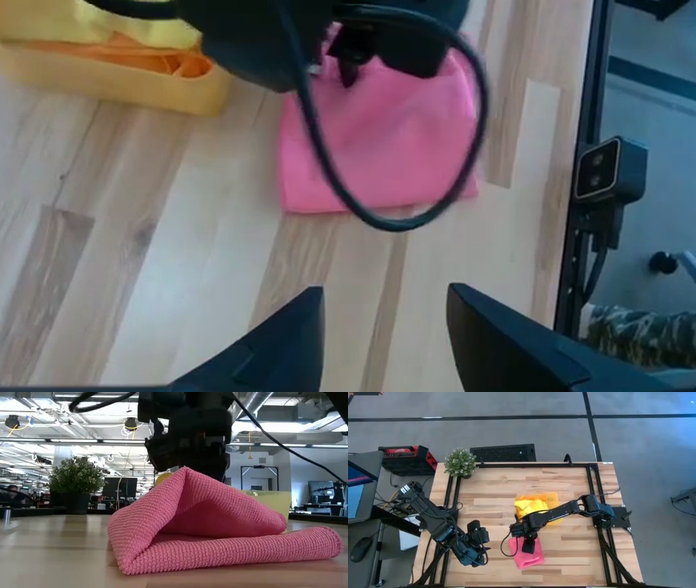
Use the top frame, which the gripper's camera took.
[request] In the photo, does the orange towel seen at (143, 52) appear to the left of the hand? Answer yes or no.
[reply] yes
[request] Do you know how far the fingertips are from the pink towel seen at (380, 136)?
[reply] 251 mm
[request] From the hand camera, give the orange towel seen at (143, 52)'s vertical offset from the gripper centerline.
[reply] up by 73 mm
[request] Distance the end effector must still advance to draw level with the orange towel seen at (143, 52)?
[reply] 207 mm
